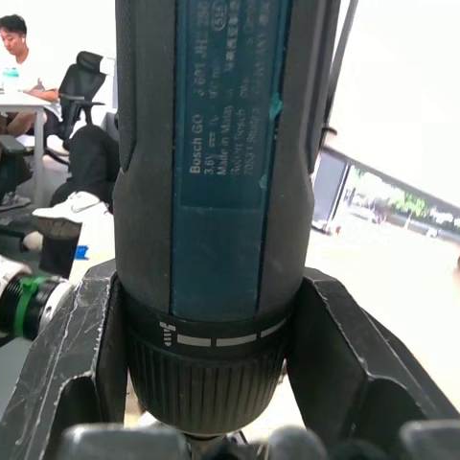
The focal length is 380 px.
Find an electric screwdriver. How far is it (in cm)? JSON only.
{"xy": [224, 79], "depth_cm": 5.6}
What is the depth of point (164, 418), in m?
0.08
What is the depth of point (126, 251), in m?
0.07
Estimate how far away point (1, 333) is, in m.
0.32
